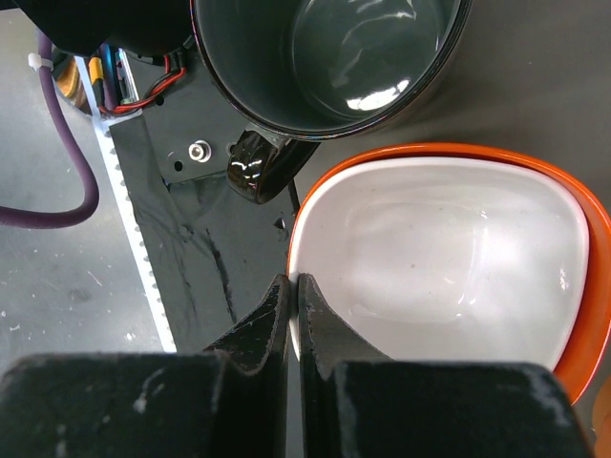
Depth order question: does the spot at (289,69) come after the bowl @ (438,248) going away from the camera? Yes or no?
Yes.
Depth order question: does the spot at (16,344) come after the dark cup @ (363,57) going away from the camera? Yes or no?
Yes.
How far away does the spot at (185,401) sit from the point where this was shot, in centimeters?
Roughly 3.1 cm.
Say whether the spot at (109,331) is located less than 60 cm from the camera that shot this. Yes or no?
Yes.
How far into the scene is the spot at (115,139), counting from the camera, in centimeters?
Roughly 24.7 cm.
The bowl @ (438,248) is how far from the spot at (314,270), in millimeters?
Roughly 58 mm.
